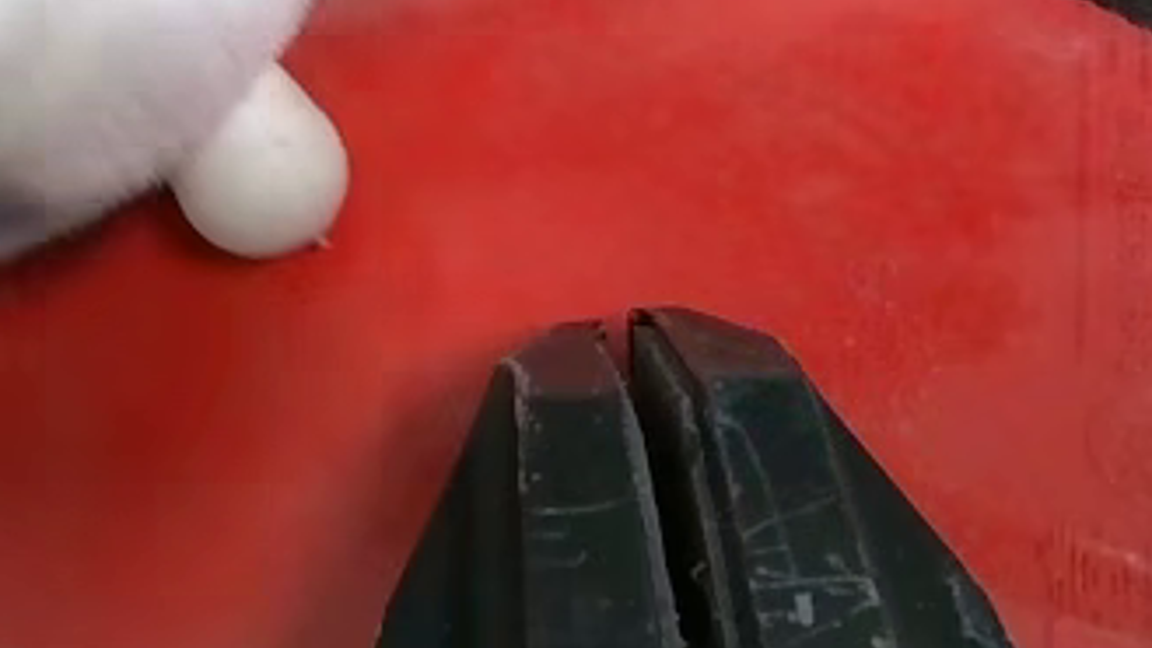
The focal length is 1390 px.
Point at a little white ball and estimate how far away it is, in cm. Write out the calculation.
Pixel: (264, 183)
Opposite edges: (209, 240), (330, 119)
Apparent span = sqrt((330 - 209)**2 + (240 - 119)**2) = 171 px
True span ~ 1.3 cm
Distance from the camera = focal length * true span / apparent span = 1390 * 1.3 / 171 = 10.6 cm
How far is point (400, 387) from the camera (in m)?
0.10
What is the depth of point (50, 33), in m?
0.07
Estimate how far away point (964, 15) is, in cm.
12.1
